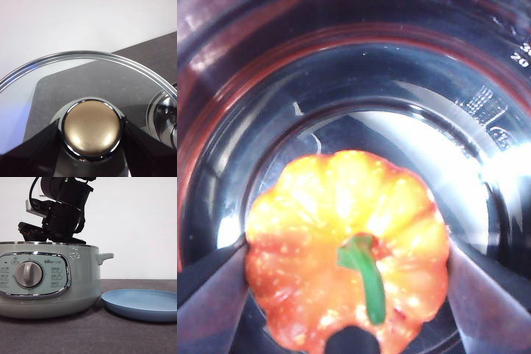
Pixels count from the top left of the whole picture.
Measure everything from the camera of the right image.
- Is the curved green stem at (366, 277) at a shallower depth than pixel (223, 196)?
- yep
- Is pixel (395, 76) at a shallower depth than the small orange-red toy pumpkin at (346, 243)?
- nope
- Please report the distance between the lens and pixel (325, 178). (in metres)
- 0.112 metres
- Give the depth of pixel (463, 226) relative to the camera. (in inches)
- 7.4 inches
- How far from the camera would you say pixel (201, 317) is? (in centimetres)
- 9.2 centimetres
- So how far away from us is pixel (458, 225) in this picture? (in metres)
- 0.186 metres
